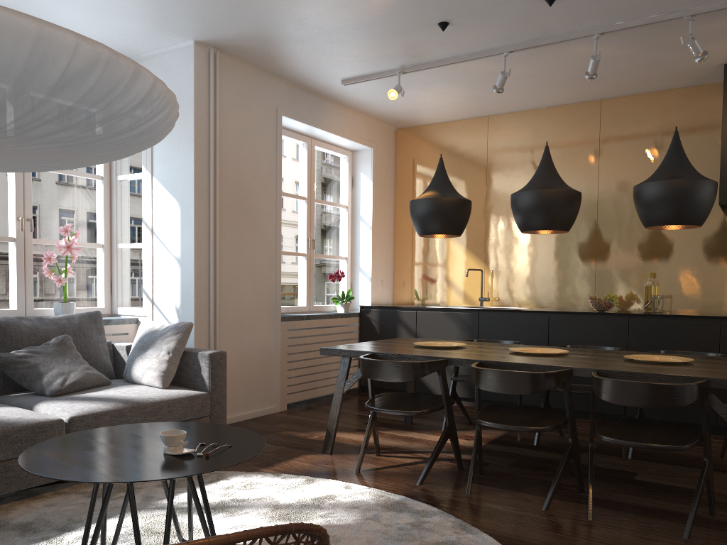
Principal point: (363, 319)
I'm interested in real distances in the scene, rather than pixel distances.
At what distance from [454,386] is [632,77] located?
2.90 meters

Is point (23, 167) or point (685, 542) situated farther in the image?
point (685, 542)

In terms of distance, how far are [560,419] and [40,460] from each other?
7.77ft

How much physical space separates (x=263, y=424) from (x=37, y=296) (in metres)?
49.3

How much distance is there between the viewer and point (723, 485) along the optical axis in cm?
345

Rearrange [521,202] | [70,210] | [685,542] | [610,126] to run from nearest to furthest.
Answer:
[685,542] → [521,202] → [610,126] → [70,210]

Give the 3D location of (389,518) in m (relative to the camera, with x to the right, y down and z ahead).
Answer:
(0.12, 0.91, 2.87)

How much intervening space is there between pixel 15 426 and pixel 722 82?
563 cm

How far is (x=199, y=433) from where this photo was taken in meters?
2.52

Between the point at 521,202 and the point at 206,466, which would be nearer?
the point at 206,466

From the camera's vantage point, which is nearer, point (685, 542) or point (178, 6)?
point (685, 542)

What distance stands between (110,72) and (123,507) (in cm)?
166

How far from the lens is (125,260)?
98.3 ft

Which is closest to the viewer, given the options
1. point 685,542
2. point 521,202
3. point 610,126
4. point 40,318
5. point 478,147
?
point 685,542

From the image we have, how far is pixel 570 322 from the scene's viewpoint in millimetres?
5186

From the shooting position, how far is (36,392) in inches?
138

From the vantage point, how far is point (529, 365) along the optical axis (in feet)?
10.8

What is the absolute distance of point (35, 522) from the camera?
277cm

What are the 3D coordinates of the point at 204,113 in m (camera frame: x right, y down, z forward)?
(-1.15, -1.48, 4.52)

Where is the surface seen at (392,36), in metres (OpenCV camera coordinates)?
(0.20, -1.94, 4.31)

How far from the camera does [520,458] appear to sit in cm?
397

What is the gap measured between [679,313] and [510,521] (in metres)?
3.08

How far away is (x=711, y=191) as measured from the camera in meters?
3.23
